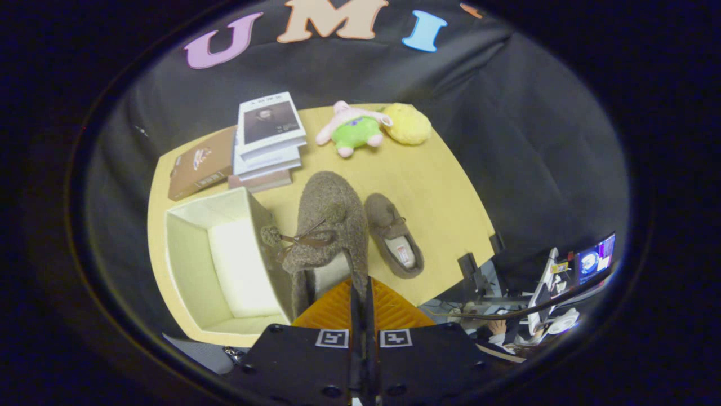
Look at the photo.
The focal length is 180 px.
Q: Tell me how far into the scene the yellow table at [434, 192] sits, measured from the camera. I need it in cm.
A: 54.2 centimetres
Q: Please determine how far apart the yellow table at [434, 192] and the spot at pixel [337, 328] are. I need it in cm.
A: 53.7 centimetres
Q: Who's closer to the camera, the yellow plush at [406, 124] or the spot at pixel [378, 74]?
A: the yellow plush at [406, 124]
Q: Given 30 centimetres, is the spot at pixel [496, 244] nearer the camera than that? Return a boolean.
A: false
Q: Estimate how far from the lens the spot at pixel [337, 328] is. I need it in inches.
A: 2.9 inches
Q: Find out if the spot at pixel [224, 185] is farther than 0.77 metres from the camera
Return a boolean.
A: false
